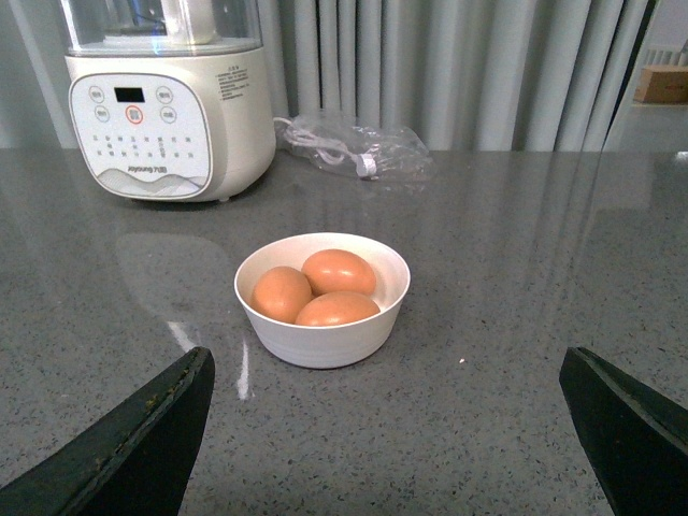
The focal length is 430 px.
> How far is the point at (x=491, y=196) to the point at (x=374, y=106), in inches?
My estimate is 10.7in.
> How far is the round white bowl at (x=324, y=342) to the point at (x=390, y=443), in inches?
My estimate is 2.6in.
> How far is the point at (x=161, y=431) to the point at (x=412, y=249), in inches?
My estimate is 14.2in.
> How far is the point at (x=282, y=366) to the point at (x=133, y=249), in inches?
My estimate is 9.2in.
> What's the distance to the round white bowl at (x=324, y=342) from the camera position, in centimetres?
I'd estimate 25.5cm.
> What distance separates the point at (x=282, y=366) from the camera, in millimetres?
Depth: 284mm.
